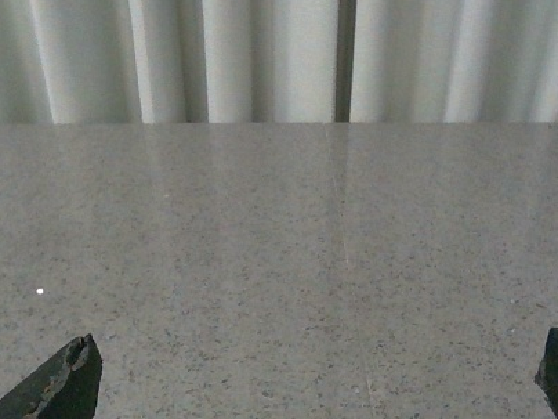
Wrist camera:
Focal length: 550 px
How much distance separates the camera from the spot at <91, 244>? Answer: 0.438 metres
Guess how far the spot at <492, 362> is from the lens. Answer: 0.327 metres
How far away from the viewer does the spot at <392, 260> sit? Answer: 0.421 metres
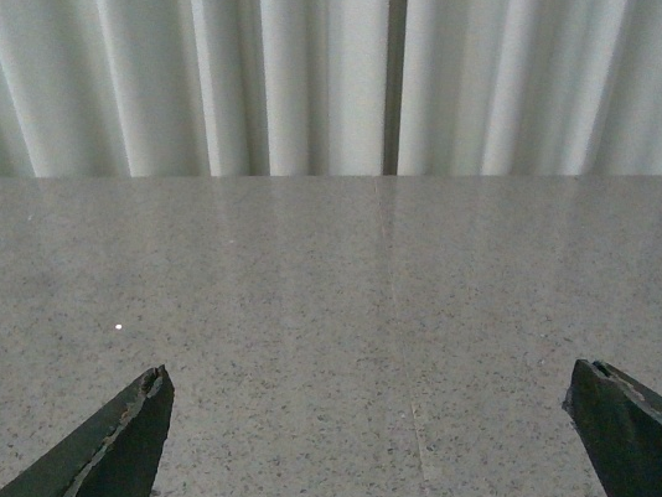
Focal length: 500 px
How much distance separates the camera from the spot at <196, 483>? Answer: 0.260 metres
Guess how far the spot at <460, 414> is from the lens. Answer: 0.306 metres
How far away from the viewer does the spot at <609, 389> sit? Answer: 0.089 metres
